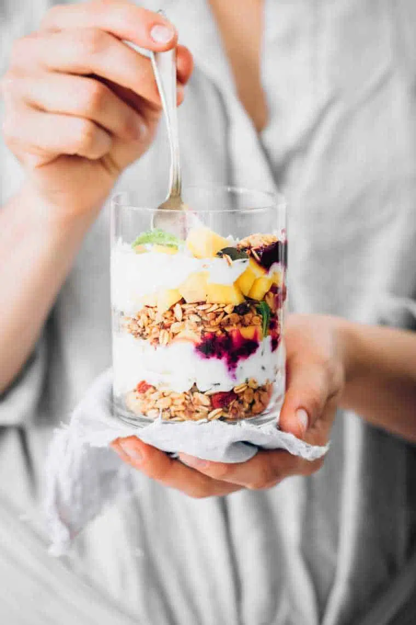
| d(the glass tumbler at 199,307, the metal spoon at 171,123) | 0.095 m |
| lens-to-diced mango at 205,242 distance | 0.447 m |
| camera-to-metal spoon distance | 0.482 m |
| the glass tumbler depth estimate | 0.450 m |
